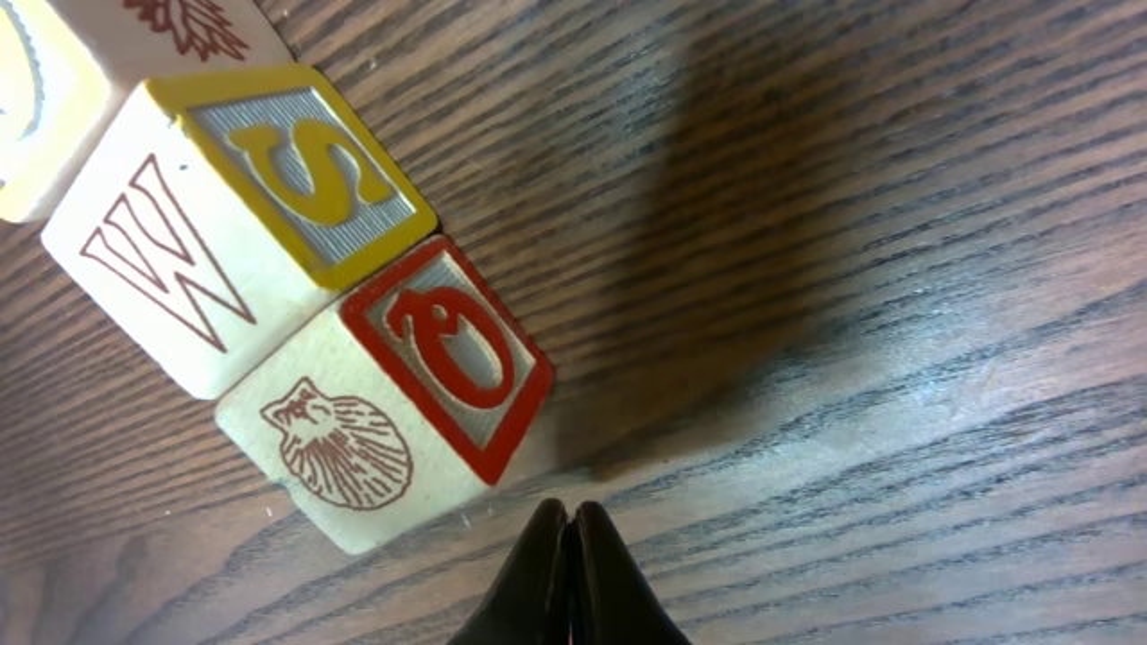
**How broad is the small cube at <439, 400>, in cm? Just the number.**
4.2

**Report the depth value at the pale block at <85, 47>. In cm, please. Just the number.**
6.0

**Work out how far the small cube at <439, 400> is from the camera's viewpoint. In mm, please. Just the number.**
77

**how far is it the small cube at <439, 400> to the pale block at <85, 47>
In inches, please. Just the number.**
2.1

